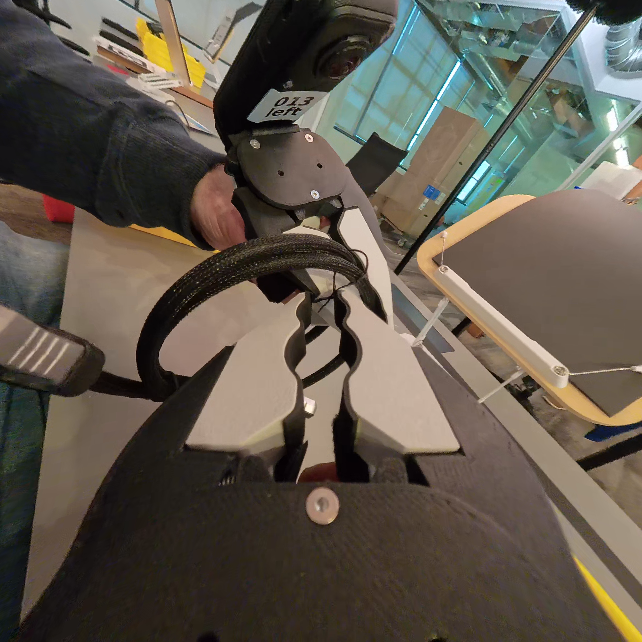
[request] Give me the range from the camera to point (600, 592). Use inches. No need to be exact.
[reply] ~8 in
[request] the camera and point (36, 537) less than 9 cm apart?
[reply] No
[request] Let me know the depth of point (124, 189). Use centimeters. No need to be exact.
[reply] ~20 cm
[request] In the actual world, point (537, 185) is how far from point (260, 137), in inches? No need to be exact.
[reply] ~223 in
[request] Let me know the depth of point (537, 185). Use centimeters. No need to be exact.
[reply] ~420 cm
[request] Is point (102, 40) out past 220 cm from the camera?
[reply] No
